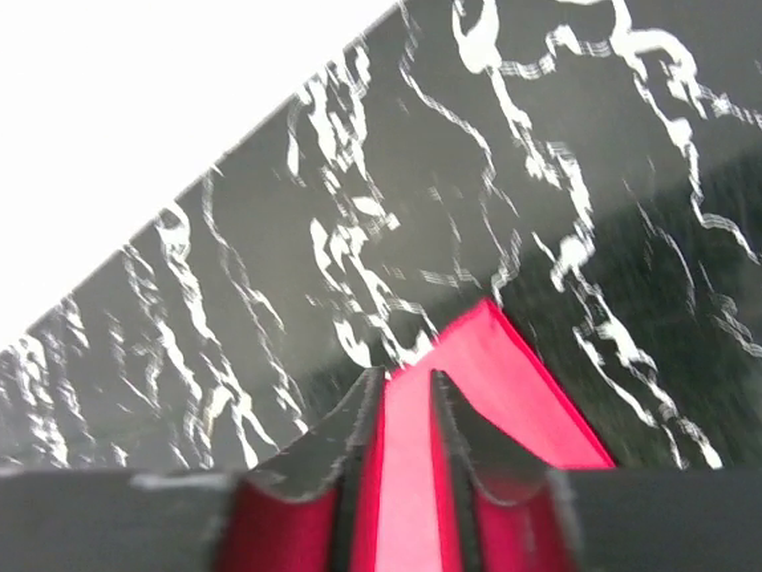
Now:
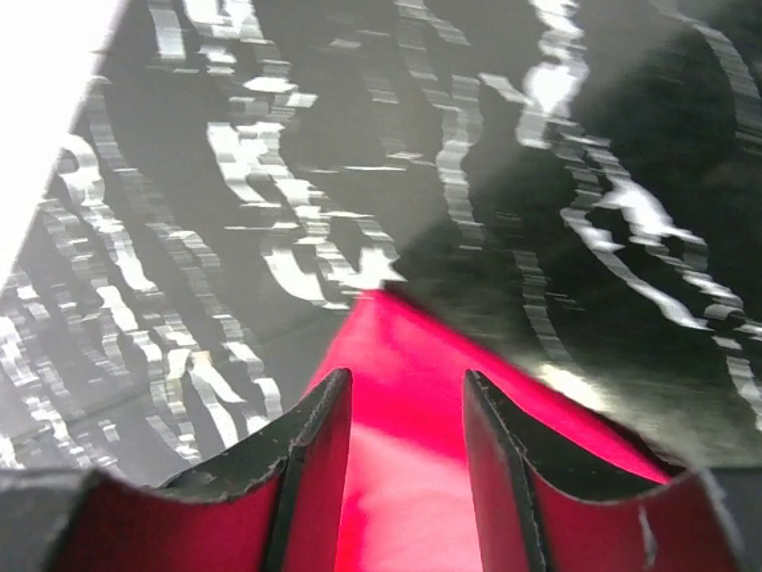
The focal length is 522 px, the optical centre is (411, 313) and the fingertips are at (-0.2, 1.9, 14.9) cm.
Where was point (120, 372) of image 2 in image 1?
[150, 403]
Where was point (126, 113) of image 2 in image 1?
[232, 199]
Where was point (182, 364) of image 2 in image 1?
[223, 403]
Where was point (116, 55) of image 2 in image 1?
[236, 158]
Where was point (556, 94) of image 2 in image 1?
[575, 259]
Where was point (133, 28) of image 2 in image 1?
[261, 144]
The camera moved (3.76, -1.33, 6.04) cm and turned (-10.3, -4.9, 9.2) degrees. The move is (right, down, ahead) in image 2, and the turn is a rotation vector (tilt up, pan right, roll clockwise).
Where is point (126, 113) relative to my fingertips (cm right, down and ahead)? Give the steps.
Same point in image 1: (232, 199)
Lens distortion: small
With the camera's turn undone = (232, 199) rotated by (10.3, 4.9, -9.2) degrees = (249, 129)
Disparity in x = 249 − 126 = 123 px
Pixels from centre = 249 − 411 = -162 px
Depth = (focal length × move right − pixels from centre × move ahead) ÷ disparity = (522 × 3.76 − (-162) × 6.04) ÷ 123 = (1962.72 − (-978.48)) ÷ 123 = 2941.2 ÷ 123 = 23.9 cm
Right of the camera ≈ -13.2 cm
Down from the camera ≈ -9.3 cm
From the fingertips = (right, down, depth) − fingertips = (-13.2, -9.3, 23.9) − (-0.2, 1.9, 14.9) = (-13.0, -11.2, 9.0) cm
Would closing now pinch that exact spot? no
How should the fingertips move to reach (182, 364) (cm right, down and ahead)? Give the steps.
Same point in image 1: (223, 403)
Lens distortion: small
With the camera's turn undone = (223, 403) rotated by (10.3, 4.9, -9.2) degrees = (284, 332)
Disparity in x = 284 − 182 = 102 px
Pixels from centre = 284 − 411 = -127 px
Depth = (focal length × move right − pixels from centre × move ahead) ÷ disparity = (522 × 3.76 − (-127) × 6.04) ÷ 102 = (1962.72 − (-767.08)) ÷ 102 = 2729.8 ÷ 102 = 26.8 cm
Right of the camera = (x − centre x) × depth ÷ focal length = (182 − 411) × 26.8 ÷ 522 = -11.8 cm
Down from the camera = (y − centre y) × depth ÷ focal length = (364 − 313) × 26.8 ÷ 522 = 2.6 cm
From the fingertips = (right, down, depth) − fingertips = (-11.8, 2.6, 26.8) − (-0.2, 1.9, 14.9) = (-11.6, 0.7, 11.9) cm
Would closing now pinch that exact spot? no
